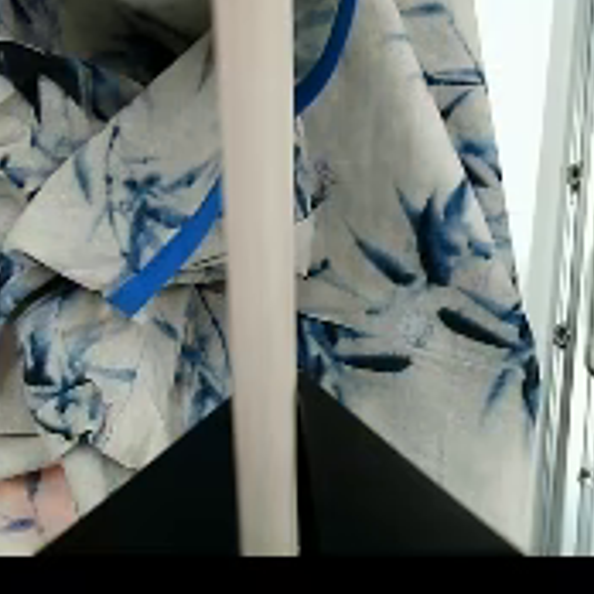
Which is nearest the camera out of the point at (517, 404) and the point at (203, 203)?
point at (203, 203)
Taking depth into account, what's the distance between the point at (203, 203) and the point at (93, 168) in cm? Leave out the unit.
3.5
Compare the depth of the point at (575, 384) and the point at (93, 168); which is closer to the camera?
point at (93, 168)
what depth is the point at (18, 46) at
I need it in cm. Leave out the unit.
25.4
Depth to the point at (124, 32), please. I need it in cm. Leave out the unit.
29.1
i need the depth for the point at (380, 257)
I need it in cm. Leave out the unit.
31.3
How far from the point at (575, 384) is the point at (18, 46) in cm? Leave out the unit.
23.9
